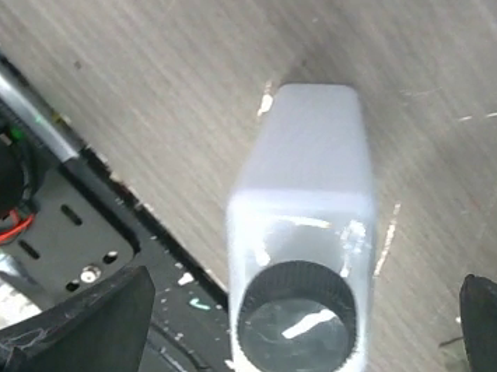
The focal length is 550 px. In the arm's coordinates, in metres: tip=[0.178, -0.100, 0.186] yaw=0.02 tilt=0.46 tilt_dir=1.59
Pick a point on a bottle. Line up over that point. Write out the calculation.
Bottle: pixel (301, 202)
Spot straight below the gripper: (304, 285)
Gap right in the picture ≈ -0.001 m
Gap up in the picture ≈ 0.018 m
Picture right, in the arm's axes = (cos(yaw), sin(yaw)) = (cos(0.02), sin(0.02)) = (1.000, 0.020)
Picture up, in the arm's axes = (-sin(yaw), cos(yaw)) = (-0.020, 1.000)
Move = gap right * picture right + gap up * picture up = -0.001 * (1.000, 0.020) + 0.018 * (-0.020, 1.000) = (-0.001, 0.018) m
New position = tip + move = (0.178, -0.100) + (-0.001, 0.018) = (0.177, -0.082) m
Distance to move = sqrt((-0.001)^2 + 0.018^2) = 0.018 m
Already lined up (within 0.02 m)? 0.018 < 0.02, so yes
